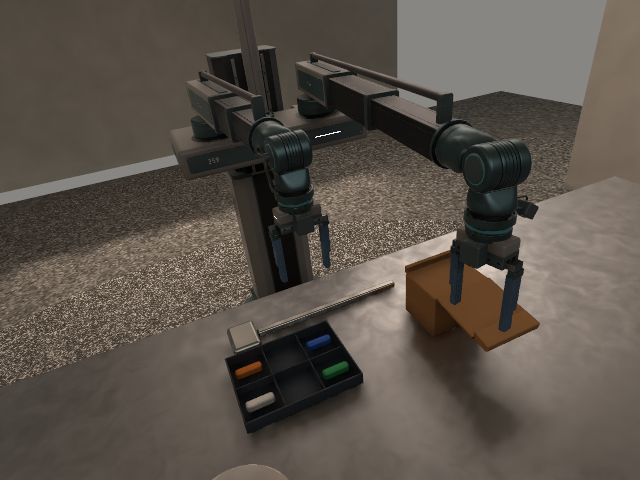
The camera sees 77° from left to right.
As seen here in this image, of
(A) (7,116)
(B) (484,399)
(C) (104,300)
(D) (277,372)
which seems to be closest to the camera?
(B) (484,399)

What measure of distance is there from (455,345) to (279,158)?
19.46 inches

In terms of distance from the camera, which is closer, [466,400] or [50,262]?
[466,400]

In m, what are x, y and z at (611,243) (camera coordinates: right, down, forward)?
(0.740, 0.009, 1.018)

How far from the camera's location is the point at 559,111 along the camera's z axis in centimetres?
470.4

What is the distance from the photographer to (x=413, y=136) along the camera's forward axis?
0.677 m

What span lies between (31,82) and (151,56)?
1169 mm

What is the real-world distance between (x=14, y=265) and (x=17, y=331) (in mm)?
886

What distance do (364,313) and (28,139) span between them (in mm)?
4672

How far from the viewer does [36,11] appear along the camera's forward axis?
374.1 centimetres

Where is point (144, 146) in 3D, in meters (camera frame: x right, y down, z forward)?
(-2.025, -1.079, 4.624)

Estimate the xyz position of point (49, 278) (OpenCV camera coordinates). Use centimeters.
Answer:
(-182.3, 26.0, 270.1)

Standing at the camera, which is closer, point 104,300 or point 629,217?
point 629,217

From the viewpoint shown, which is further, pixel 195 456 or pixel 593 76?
pixel 593 76

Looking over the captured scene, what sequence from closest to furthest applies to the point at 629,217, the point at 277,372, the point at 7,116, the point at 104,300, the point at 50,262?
the point at 277,372
the point at 629,217
the point at 104,300
the point at 50,262
the point at 7,116

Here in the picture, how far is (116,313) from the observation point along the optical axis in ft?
7.557

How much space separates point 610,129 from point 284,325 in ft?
9.178

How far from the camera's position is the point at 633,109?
2466mm

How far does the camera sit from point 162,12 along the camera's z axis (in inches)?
162.62

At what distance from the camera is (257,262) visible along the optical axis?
166.4 centimetres

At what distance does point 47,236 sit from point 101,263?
33.23 inches

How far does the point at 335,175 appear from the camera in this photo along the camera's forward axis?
3733mm

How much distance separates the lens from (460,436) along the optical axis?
2.059 feet
